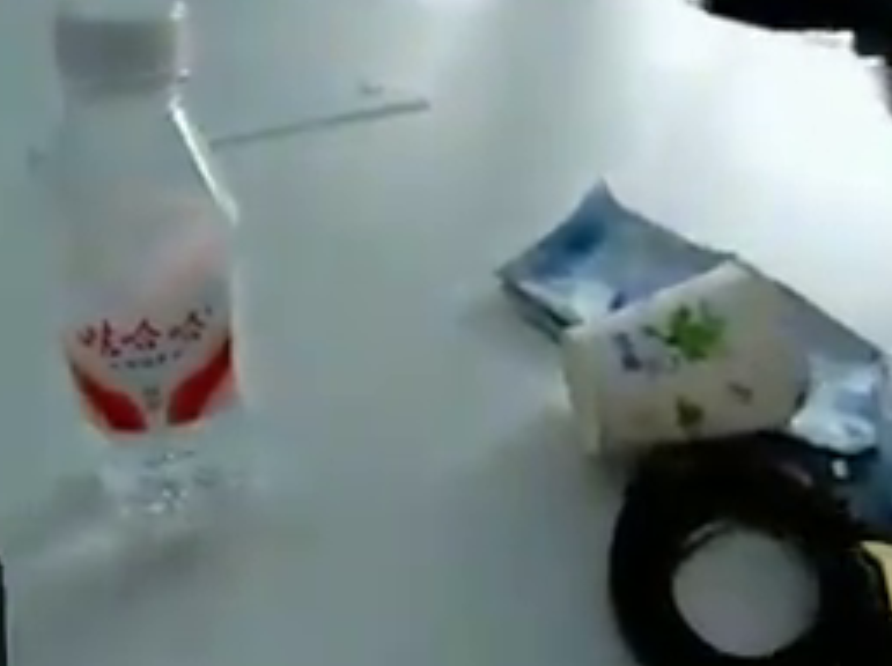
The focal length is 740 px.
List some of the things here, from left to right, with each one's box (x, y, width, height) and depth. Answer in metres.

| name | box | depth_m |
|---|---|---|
| clear plastic bottle | [45, 3, 198, 514] | 0.169 |
| white bottle cap | [56, 0, 135, 90] | 0.151 |
| white paper cup | [559, 264, 250, 190] | 0.255 |

